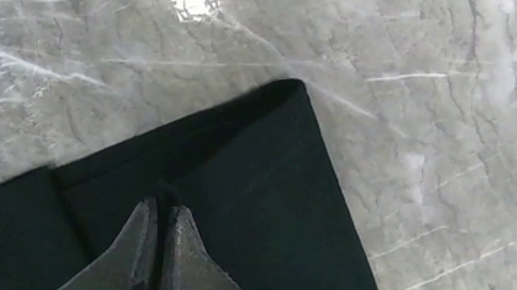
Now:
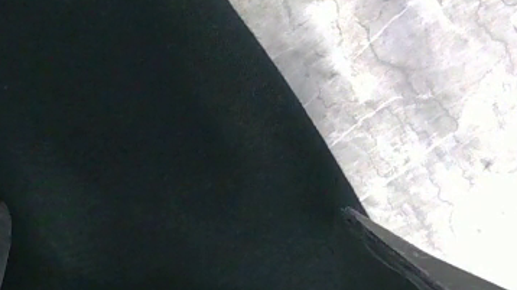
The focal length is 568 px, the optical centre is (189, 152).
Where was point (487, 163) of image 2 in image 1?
[492, 288]
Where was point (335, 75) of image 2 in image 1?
[412, 202]
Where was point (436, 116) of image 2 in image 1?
[467, 246]
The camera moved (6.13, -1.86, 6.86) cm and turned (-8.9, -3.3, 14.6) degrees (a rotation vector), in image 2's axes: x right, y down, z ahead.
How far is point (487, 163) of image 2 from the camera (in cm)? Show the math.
Match in image 1: (492, 288)
Lens distortion: small
Corrected for the turn = (492, 288) rotated by (8.9, 3.3, -14.6) degrees = (544, 116)
Shift in x = 544 - 487 = 57 px
Pixels from centre = 544 - 189 = 355 px
Depth = (focal length * move right - pixels from centre * move ahead) / shift = (568 * 6.13 - 355 * 6.86) / 57 = (3481.84 - 2435.3) / 57 = 1046.54 / 57 = 18.4 cm
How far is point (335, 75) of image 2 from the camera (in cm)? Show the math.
Match in image 1: (412, 202)
Lens distortion: small
Corrected for the turn = (412, 202) rotated by (8.9, 3.3, -14.6) degrees = (446, 51)
Shift in x = 446 - 335 = 111 px
Pixels from centre = 446 - 189 = 257 px
Depth = (focal length * move right - pixels from centre * move ahead) / shift = (568 * 6.13 - 257 * 6.86) / 111 = (3481.84 - 1763.02) / 111 = 1718.82 / 111 = 15.5 cm
